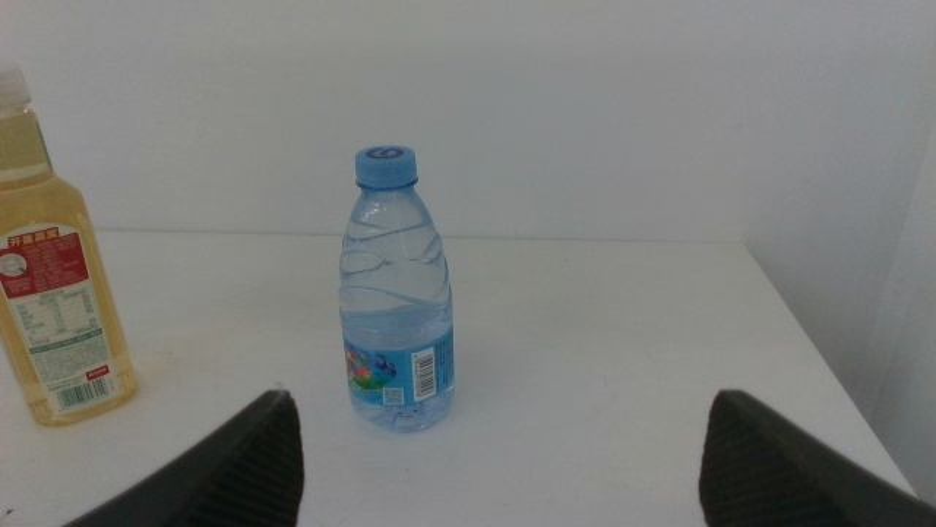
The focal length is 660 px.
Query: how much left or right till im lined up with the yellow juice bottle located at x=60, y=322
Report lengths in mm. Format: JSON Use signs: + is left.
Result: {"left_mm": 238}
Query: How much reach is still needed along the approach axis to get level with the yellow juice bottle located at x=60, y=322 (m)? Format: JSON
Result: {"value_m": 0.240}
